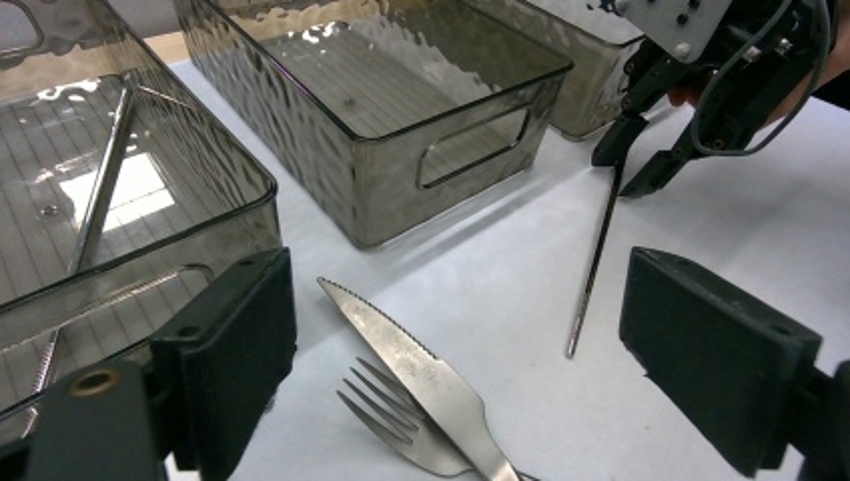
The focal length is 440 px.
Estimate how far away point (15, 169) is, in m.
0.253
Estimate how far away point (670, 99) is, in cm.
26.7
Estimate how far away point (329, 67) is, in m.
0.367
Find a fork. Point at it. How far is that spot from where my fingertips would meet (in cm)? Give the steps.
Where the fingertips would meet: pixel (461, 269), depth ≈ 11.4 cm
Fork: pixel (419, 441), depth ≈ 17.9 cm
Ahead = object depth - fingertip depth = 17.9 - 11.4 = 6.5 cm
Right of the fingertips ≈ -1.2 cm
Down from the fingertips ≈ 7.5 cm
Straight-line distance = sqrt(ahead^2 + right^2 + down^2) = sqrt(6.5^2 + (-1.2)^2 + 7.5^2) = 10.0 cm
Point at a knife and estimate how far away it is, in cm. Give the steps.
Pixel: (450, 401)
Edges: (407, 390), (441, 359)
Size in the image = sqrt((441 - 407)^2 + (390 - 359)^2) = 46 px
Actual size ≈ 2.0 cm
Depth = focal length * actual size / size in the image = 440 * 2.0 / 46 = 19.1 cm
